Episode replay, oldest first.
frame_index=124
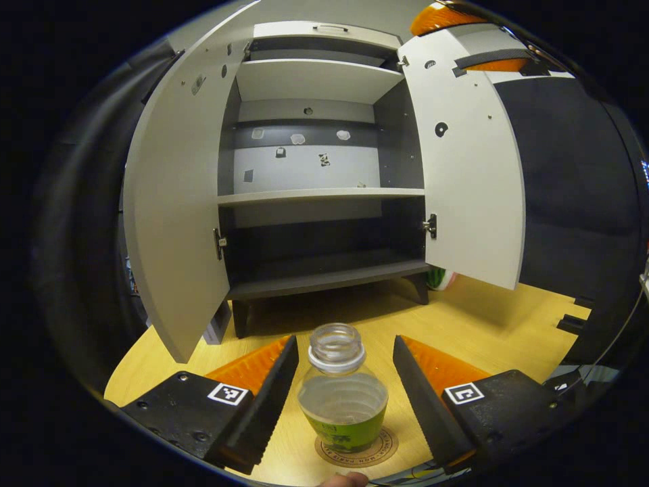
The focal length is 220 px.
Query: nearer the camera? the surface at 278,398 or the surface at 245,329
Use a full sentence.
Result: In the comparison between the surface at 278,398 and the surface at 245,329, the closer to the camera is the surface at 278,398.
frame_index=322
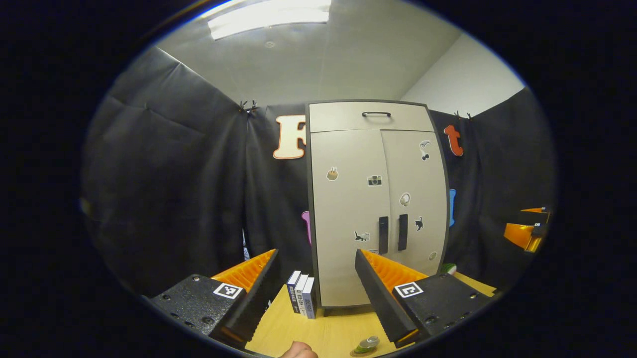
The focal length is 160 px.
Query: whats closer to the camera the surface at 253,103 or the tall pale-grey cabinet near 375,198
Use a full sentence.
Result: Of the surface at 253,103 and the tall pale-grey cabinet near 375,198, the one in front from the camera's view is the tall pale-grey cabinet near 375,198.
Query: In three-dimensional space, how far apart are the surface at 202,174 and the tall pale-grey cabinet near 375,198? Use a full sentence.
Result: The vector from the surface at 202,174 to the tall pale-grey cabinet near 375,198 has a length of 65.1 centimeters.
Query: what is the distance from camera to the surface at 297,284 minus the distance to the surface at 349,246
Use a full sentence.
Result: The depth of the surface at 297,284 exceeds that of the surface at 349,246 by 7.5 centimeters.
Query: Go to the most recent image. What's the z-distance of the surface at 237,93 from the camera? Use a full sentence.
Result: The depth of the surface at 237,93 is 196.7 centimeters.
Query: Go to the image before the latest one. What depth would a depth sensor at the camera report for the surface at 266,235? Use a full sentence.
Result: The surface at 266,235 is at a depth of 62.7 centimeters.
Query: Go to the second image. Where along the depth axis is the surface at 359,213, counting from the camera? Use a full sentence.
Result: The distance between the lens and the surface at 359,213 is 46.6 centimeters.
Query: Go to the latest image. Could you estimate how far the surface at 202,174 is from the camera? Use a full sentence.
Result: Measured from the camera, the surface at 202,174 is 51.3 centimeters away.
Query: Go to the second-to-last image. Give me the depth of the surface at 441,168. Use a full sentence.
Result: Seen from the camera, the surface at 441,168 lies at a depth of 38.3 centimeters.
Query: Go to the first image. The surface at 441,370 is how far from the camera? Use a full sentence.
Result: The distance between the lens and the surface at 441,370 is 8.4 centimeters.
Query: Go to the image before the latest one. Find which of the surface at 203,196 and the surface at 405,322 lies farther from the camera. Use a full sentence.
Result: Of the surface at 203,196 and the surface at 405,322, the more remote from the camera is the surface at 405,322.
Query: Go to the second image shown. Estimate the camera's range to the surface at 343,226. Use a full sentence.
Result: Along the camera's viewing axis, the surface at 343,226 is 46.4 centimeters out.
